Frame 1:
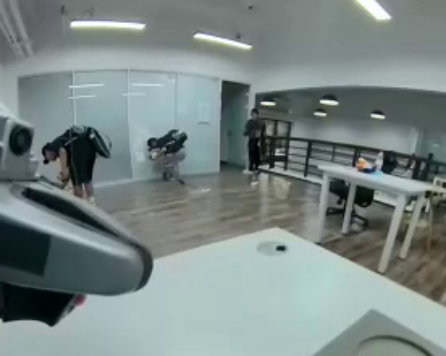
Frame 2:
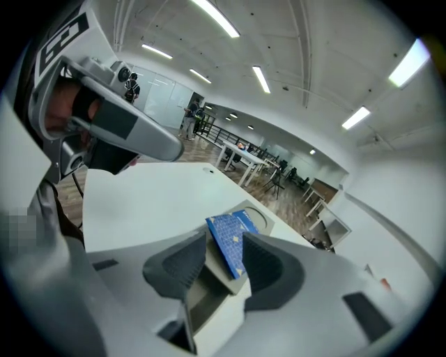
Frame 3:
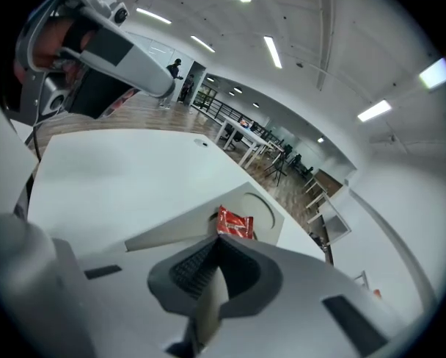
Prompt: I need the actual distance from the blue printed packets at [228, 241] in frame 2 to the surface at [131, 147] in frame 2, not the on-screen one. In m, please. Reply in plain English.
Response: The real-world distance between the blue printed packets at [228, 241] in frame 2 and the surface at [131, 147] in frame 2 is approximately 0.17 metres.

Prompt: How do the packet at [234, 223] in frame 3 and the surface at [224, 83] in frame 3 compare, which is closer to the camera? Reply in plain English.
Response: Between the packet at [234, 223] in frame 3 and the surface at [224, 83] in frame 3, the one that comes first in depth is the packet at [234, 223] in frame 3.

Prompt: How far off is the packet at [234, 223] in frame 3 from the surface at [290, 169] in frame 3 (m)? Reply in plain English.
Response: Measured point to point, the surface at [290, 169] in frame 3 and the packet at [234, 223] in frame 3 are 6.52 metres apart.

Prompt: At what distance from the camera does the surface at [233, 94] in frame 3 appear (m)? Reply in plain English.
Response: The distance from the camera to the surface at [233, 94] in frame 3 comes out to 4.47 metres.

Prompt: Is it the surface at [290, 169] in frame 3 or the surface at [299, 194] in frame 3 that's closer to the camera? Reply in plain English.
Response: Comparing the surface at [290, 169] in frame 3 with the surface at [299, 194] in frame 3, the nearer to the camera is the surface at [299, 194] in frame 3.

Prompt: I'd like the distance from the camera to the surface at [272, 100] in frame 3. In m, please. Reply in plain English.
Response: Relative to the camera, the surface at [272, 100] in frame 3 sits at a depth of 3.37 metres.

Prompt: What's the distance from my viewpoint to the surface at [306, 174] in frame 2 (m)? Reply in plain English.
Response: The surface at [306, 174] in frame 2 sits 4.76 metres from the camera.

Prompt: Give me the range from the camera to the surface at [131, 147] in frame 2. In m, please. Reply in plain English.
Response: The depth of the surface at [131, 147] in frame 2 is 0.06 metres.

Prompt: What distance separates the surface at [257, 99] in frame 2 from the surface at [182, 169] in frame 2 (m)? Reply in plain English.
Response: The segment joining the surface at [257, 99] in frame 2 and the surface at [182, 169] in frame 2 has a length of 4.86 metres.

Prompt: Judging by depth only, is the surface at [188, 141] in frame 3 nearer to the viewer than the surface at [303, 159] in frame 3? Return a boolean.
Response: True

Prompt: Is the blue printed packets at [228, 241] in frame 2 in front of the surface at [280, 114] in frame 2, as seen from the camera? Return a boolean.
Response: True

